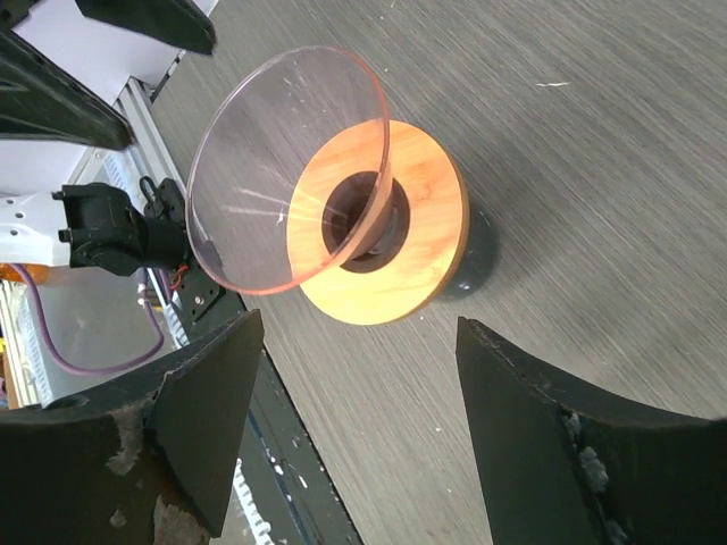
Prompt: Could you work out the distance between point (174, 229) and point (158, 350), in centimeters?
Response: I'd say 16.8 centimeters.

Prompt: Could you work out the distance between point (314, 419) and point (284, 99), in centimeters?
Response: I'd say 32.2 centimeters.

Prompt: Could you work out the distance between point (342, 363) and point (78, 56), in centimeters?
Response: I'd say 58.2 centimeters.

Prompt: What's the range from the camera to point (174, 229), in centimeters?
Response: Its depth is about 54.4 centimeters.

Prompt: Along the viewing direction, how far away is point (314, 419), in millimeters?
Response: Roughly 443 millimeters.

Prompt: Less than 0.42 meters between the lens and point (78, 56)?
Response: no

